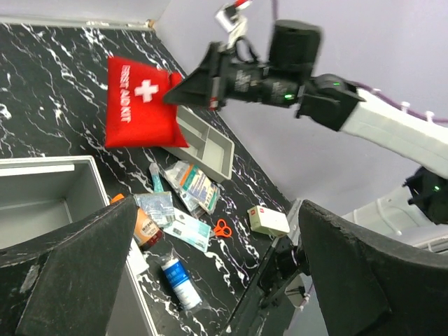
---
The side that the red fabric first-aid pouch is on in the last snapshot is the left.
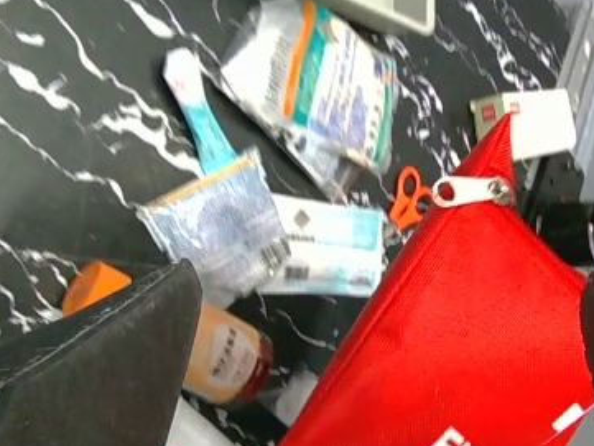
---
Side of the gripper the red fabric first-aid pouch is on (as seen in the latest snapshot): right
